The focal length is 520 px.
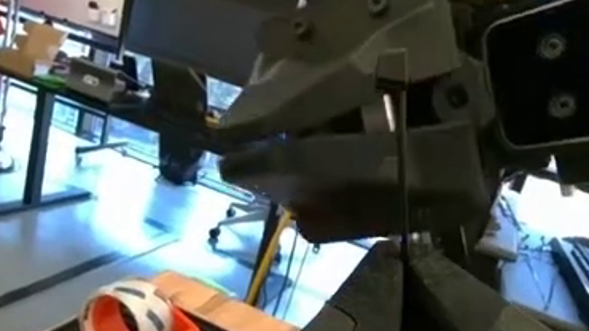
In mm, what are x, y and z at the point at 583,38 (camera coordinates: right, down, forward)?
(90, -39, 153)

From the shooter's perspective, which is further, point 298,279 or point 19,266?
point 298,279

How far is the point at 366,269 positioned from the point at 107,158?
172.97 inches

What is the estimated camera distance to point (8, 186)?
3.257 metres

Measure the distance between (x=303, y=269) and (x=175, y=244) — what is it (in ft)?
2.566

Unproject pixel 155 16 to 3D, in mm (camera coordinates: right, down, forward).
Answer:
(-940, -1014, 3623)

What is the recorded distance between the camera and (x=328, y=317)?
0.229ft

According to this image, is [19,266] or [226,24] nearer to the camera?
[19,266]

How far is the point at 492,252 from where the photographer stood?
825mm

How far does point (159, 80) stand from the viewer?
2581 mm

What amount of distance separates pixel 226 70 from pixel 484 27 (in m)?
3.503

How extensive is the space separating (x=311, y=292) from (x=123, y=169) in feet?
6.710

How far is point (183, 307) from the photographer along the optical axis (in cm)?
75.0

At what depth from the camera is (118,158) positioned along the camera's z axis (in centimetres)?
428.9

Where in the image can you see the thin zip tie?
[401, 231]

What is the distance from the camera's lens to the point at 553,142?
6.36 inches

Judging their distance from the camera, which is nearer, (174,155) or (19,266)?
(19,266)

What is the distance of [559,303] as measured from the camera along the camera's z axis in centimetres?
92.8
